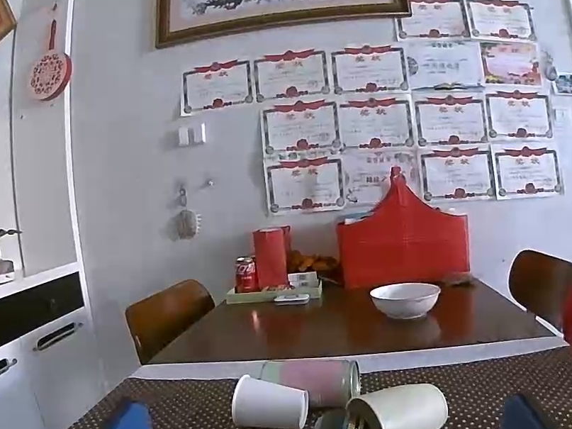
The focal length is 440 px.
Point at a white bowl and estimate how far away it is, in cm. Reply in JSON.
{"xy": [405, 301], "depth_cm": 99.7}
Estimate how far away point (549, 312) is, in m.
1.083
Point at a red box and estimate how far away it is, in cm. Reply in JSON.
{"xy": [403, 248], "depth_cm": 136.7}
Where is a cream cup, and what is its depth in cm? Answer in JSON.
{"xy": [400, 418], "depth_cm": 46.1}
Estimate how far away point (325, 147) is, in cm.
153.6
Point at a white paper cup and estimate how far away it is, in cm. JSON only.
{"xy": [269, 402], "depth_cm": 55.2}
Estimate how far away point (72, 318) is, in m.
1.577
